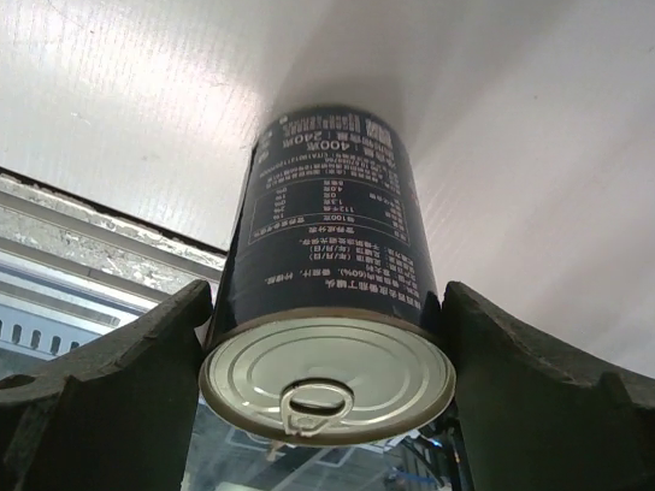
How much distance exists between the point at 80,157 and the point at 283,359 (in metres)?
0.163

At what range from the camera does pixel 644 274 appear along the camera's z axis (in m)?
0.270

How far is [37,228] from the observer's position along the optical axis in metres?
0.245

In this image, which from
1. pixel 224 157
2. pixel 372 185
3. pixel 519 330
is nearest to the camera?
pixel 519 330

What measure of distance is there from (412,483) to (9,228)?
1.145 ft

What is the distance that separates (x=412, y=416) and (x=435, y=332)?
0.034 m

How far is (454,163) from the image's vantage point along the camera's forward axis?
0.226 meters

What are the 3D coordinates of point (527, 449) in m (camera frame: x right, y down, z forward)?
(0.036, 0.036, 0.083)

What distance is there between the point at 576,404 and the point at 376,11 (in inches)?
6.64

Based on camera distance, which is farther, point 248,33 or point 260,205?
point 248,33

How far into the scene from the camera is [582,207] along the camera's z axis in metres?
0.242

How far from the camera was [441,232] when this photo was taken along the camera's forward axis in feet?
0.822

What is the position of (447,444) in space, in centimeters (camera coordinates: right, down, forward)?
(9.3, 15.4, 36.3)

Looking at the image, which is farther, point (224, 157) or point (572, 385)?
point (224, 157)

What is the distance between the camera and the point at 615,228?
25.0cm

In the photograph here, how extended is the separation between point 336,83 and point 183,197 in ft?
0.312

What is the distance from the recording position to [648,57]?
19.7 cm

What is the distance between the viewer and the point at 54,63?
0.197 meters

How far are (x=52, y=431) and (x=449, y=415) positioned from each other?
309 mm

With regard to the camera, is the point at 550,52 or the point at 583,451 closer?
the point at 583,451

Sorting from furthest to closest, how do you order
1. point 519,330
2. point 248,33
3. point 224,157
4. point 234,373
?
point 224,157
point 248,33
point 234,373
point 519,330

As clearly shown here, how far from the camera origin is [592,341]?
30.3 cm

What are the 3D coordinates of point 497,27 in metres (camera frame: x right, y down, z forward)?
(0.070, -0.090, 0.190)
